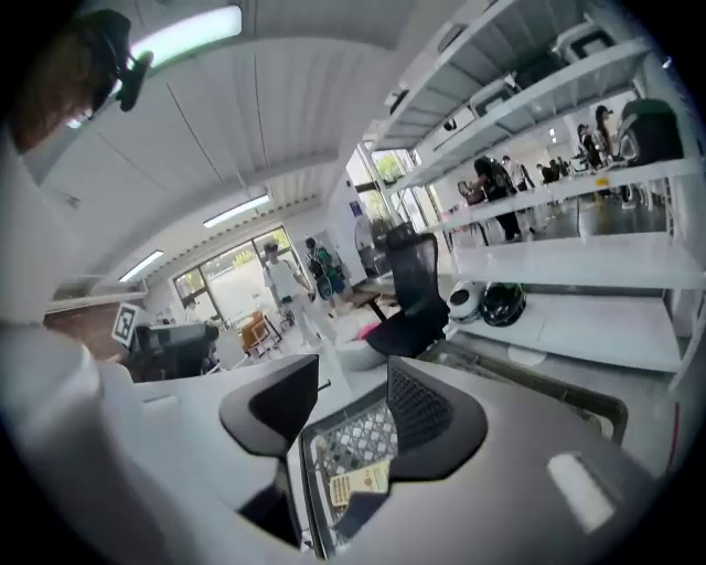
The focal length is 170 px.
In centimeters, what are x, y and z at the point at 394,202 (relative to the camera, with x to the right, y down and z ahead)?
(143.8, -258.1, 544.8)

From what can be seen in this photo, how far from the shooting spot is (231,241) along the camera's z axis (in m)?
3.58

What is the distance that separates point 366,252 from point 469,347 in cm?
363.7

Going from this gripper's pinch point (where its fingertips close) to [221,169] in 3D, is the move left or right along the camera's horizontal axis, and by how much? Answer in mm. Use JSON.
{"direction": "left", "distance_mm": 1789}

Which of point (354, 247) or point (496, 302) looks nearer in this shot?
point (496, 302)

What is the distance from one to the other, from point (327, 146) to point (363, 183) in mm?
2909

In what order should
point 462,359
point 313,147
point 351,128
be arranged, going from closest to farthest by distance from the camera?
1. point 462,359
2. point 351,128
3. point 313,147

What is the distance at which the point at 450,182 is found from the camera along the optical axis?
16.505ft

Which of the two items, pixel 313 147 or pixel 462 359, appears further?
pixel 313 147

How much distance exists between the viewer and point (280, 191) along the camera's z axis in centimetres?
310.6

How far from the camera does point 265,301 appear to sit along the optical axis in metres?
4.00

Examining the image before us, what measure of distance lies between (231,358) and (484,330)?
8.022ft

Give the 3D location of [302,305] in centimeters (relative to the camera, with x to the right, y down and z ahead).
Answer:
(-69.4, 40.1, 219.0)

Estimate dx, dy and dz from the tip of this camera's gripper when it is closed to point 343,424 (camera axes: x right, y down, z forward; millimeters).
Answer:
(-23, 408, 304)

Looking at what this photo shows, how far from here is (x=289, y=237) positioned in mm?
3864

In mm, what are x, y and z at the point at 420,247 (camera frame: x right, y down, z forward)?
(481, -201, 1123)

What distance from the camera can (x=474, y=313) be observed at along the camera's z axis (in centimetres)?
114.5

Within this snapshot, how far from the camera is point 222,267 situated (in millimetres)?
3740

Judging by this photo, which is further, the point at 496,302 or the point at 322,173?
the point at 322,173

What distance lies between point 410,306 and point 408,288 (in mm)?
146

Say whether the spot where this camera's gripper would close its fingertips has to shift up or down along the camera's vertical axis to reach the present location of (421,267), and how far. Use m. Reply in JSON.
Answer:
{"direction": "up", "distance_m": 0.113}

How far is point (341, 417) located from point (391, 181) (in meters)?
6.50

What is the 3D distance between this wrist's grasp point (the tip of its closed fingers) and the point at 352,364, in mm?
1666

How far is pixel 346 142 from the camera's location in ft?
7.25

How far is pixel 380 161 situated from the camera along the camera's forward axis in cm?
540.3

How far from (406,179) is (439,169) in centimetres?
36.2

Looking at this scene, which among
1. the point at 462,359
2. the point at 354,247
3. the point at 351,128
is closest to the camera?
the point at 462,359
